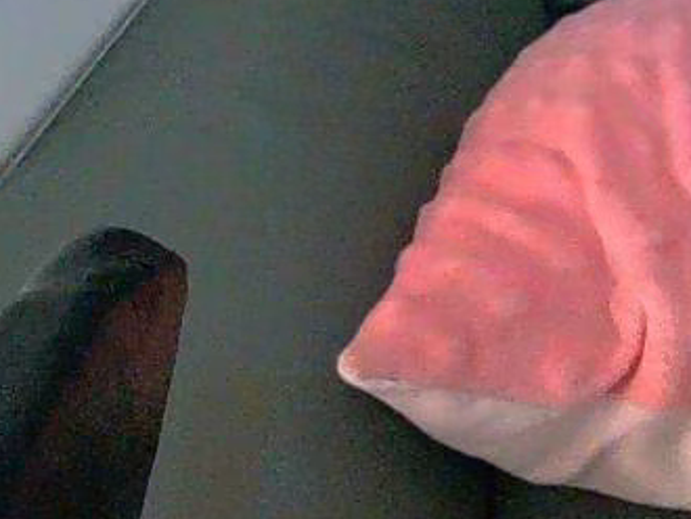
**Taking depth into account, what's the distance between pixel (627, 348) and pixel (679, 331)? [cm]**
about 1.2 cm

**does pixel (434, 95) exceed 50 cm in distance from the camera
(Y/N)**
N

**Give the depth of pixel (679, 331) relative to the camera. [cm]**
about 17.9 cm

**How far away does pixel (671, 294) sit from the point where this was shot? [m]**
about 0.185 m

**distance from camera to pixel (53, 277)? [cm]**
about 8.7 cm

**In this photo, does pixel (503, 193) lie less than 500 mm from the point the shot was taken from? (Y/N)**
Y

